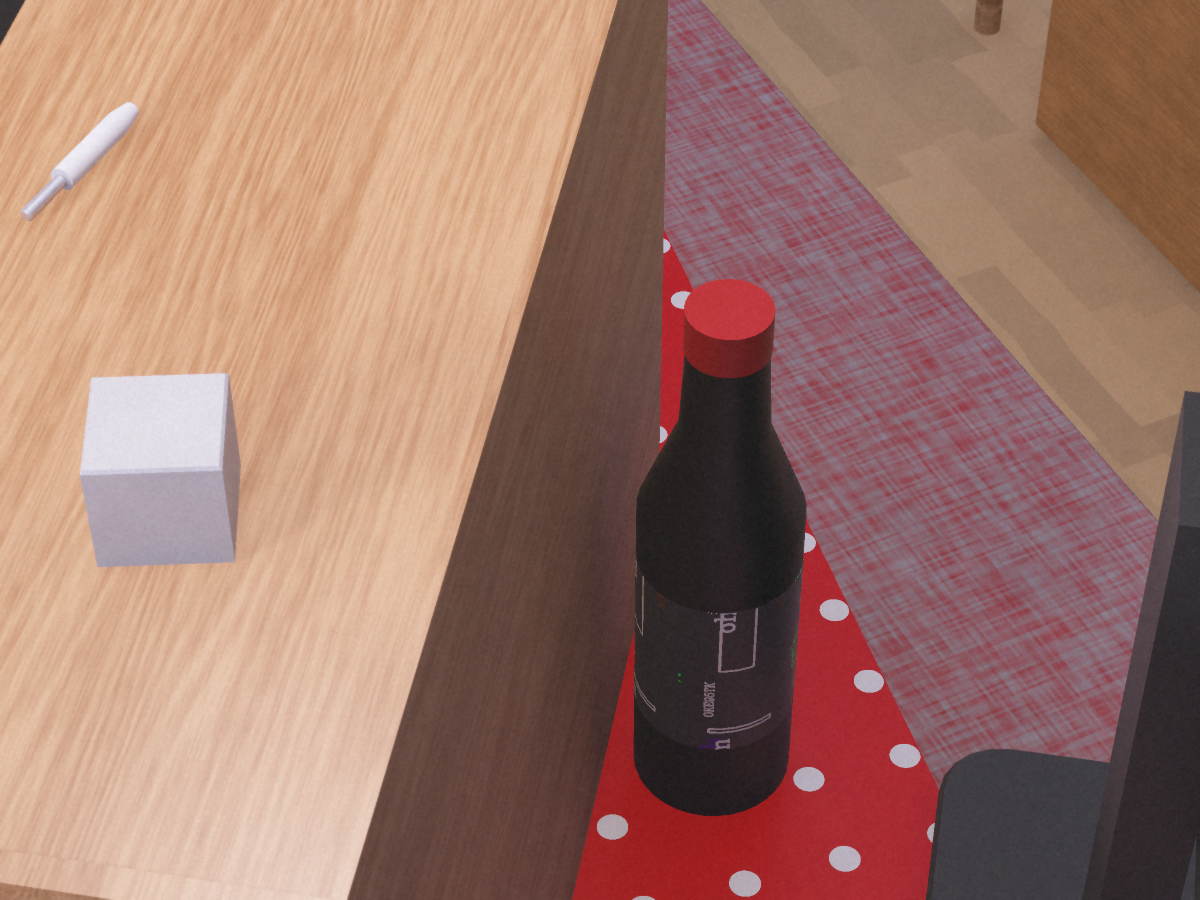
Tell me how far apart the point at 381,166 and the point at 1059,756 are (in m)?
0.409

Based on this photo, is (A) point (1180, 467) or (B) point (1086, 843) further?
(B) point (1086, 843)

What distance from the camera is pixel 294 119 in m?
0.812

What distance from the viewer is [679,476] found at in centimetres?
95.3

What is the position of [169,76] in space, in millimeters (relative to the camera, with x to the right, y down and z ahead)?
(-127, -111, 827)

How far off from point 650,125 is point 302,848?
1.342 feet

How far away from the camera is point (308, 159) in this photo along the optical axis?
0.799m

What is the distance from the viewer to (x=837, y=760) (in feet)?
3.531

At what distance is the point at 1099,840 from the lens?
940 mm

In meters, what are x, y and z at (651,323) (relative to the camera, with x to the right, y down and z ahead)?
(0.019, -0.048, 1.049)

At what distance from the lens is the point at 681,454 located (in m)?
0.950

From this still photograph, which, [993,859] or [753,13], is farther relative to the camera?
[753,13]

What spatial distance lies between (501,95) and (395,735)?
0.795ft

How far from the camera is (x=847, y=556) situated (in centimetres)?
115.5

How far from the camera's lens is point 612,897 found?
40.58 inches

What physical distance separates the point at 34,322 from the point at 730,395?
0.261 metres

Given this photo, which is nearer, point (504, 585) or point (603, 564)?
point (504, 585)
